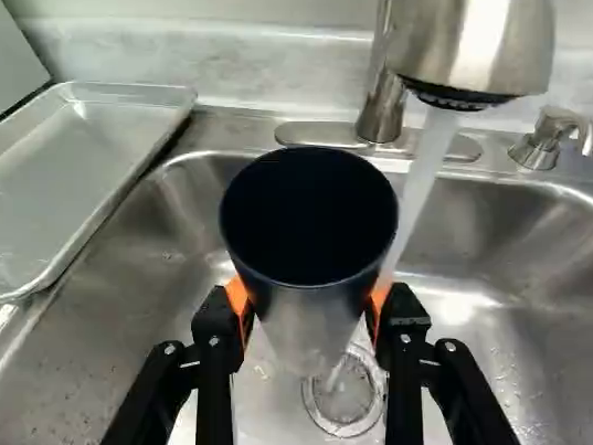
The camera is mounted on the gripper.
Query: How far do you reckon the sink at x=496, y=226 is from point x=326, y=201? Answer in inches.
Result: 12
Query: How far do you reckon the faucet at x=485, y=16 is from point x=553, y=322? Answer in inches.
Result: 16
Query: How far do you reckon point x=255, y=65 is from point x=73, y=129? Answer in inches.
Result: 11
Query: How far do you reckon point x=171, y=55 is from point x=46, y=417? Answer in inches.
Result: 17
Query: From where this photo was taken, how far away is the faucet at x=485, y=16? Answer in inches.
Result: 3
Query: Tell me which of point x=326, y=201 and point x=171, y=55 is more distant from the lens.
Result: point x=171, y=55
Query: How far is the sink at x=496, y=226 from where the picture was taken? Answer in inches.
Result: 13
